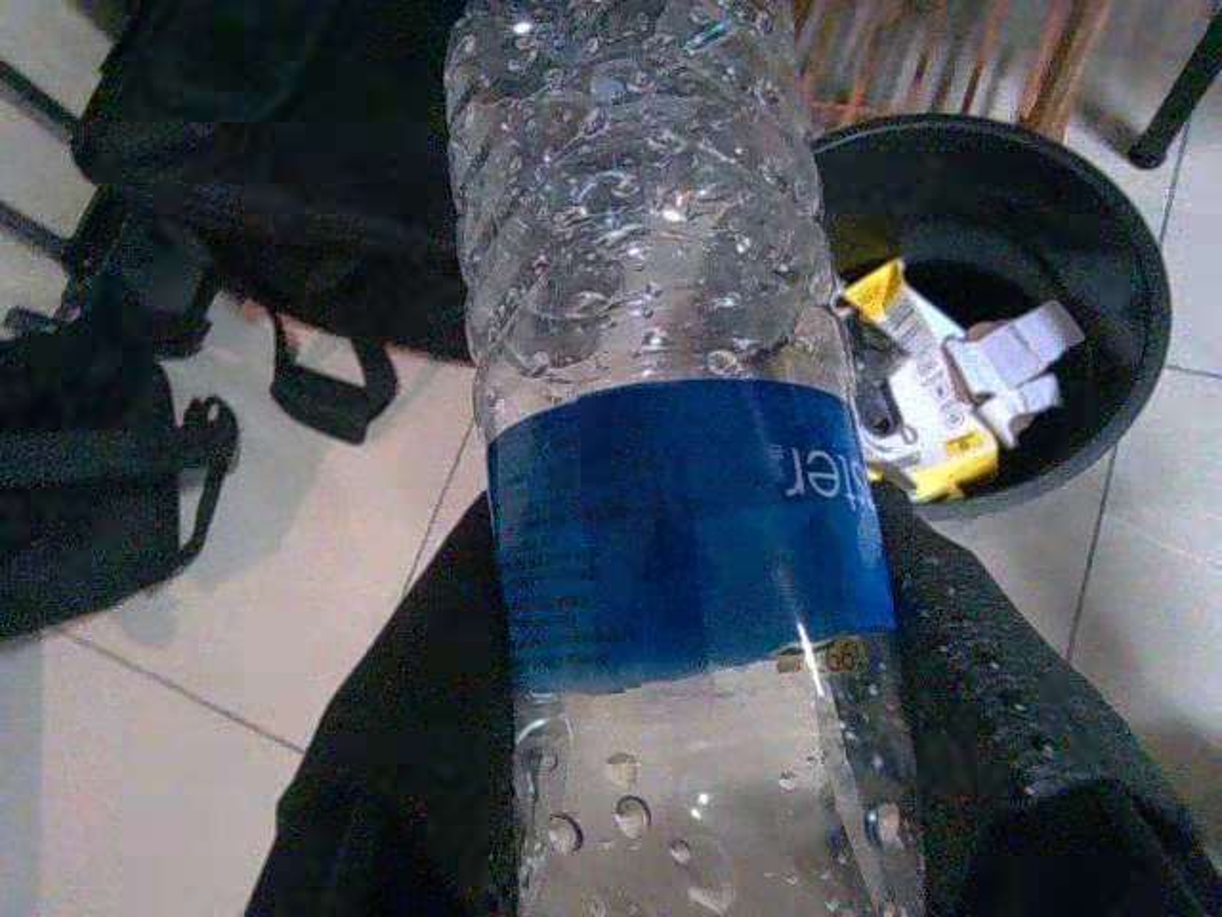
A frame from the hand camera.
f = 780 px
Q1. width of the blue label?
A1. 0.026 m.

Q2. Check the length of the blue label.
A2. 0.038 m.

